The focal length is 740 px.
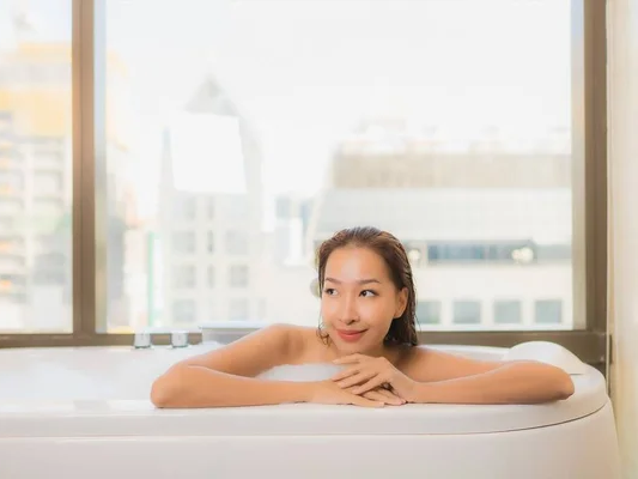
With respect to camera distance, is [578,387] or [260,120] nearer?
[578,387]

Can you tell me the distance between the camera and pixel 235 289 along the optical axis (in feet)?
7.80

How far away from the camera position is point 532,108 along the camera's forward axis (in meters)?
2.33

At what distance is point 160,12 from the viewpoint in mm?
2379

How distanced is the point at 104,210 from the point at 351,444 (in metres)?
1.42

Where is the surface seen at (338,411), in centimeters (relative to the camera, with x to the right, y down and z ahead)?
(3, 26, 109)

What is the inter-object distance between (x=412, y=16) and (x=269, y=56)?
0.48 meters

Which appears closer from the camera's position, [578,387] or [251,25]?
[578,387]

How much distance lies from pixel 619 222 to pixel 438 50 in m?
0.78

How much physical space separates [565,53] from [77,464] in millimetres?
1906

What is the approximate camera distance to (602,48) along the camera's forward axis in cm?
218

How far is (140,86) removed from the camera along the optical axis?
93.1 inches

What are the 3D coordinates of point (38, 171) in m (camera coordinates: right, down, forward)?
(-0.87, -0.21, 2.29)

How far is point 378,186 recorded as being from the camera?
237 cm

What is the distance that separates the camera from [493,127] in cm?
234

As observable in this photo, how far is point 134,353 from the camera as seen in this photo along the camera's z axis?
1994 mm

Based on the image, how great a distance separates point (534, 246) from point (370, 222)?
525mm

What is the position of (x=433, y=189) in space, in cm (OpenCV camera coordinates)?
(37, -16, 235)

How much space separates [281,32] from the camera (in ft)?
7.81

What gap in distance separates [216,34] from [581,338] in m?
1.48

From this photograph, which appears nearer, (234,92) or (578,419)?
(578,419)
